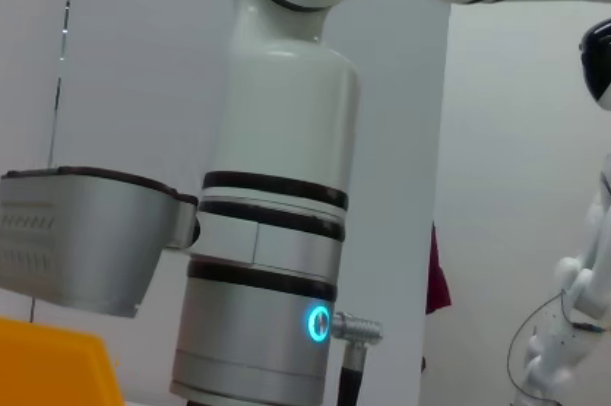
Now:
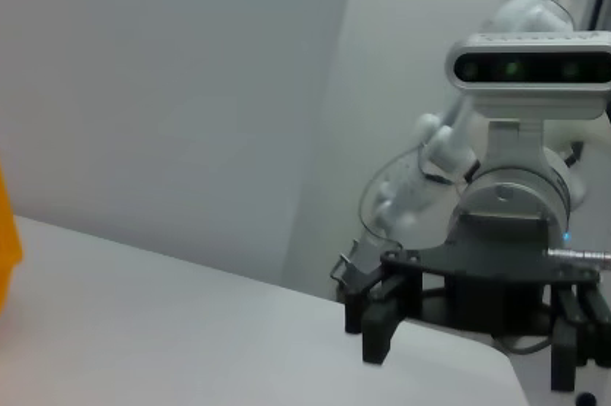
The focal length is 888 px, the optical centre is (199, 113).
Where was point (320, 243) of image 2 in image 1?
out of view
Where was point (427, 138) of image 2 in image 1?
[569, 283]
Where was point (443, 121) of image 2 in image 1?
[584, 264]
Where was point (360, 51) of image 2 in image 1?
[481, 200]
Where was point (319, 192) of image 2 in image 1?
[463, 353]
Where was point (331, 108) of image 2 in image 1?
[461, 262]
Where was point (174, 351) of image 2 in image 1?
out of view
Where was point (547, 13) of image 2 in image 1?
out of view
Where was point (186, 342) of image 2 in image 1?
out of view
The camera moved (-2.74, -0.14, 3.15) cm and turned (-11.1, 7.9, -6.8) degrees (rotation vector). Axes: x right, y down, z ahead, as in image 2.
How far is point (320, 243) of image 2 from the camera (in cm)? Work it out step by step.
Same point in image 1: out of view, so can't triangulate
Depth ≈ 248.2 cm
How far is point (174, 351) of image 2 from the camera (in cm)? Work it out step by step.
Same point in image 1: out of view, so can't triangulate
Depth ≈ 60.8 cm
